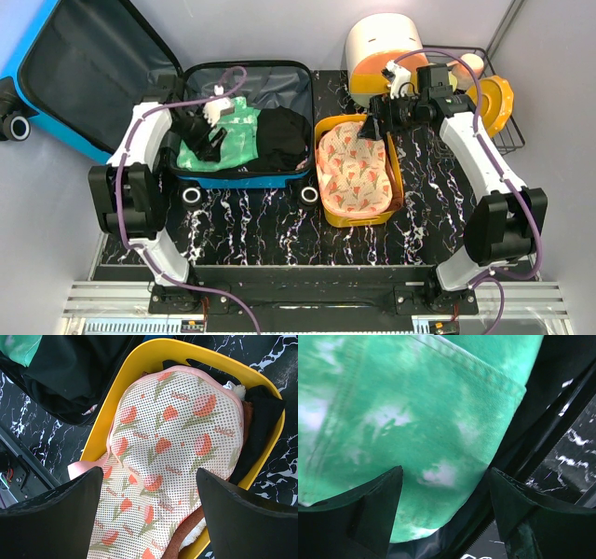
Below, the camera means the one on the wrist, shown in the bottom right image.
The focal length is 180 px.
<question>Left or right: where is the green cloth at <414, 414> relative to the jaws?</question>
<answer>left</answer>
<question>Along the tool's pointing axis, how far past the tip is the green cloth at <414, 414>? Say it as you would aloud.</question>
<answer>two centimetres</answer>
